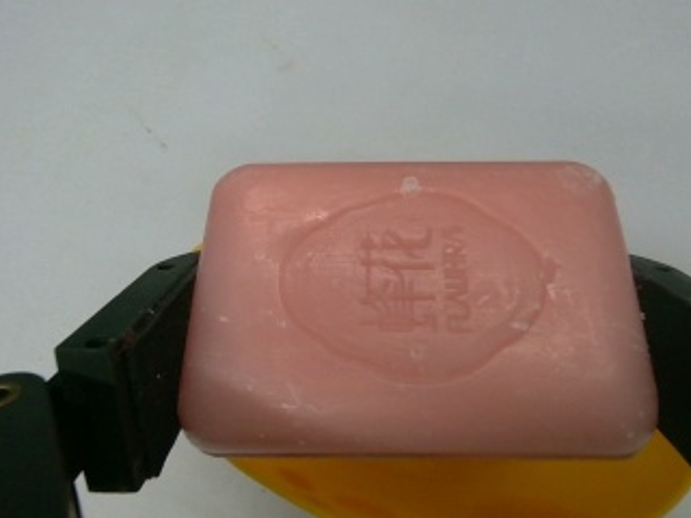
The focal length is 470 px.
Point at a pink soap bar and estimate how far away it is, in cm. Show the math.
Position in the image: (415, 326)
Endpoints: (193, 309), (638, 309)
Apparent size = 638 - 193 = 445 px
Physical size ≈ 7.3 cm
Depth = focal length * physical size / apparent size = 470 * 7.3 / 445 = 7.7 cm
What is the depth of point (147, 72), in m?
0.239
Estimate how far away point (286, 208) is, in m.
0.083
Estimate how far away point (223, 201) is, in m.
0.085
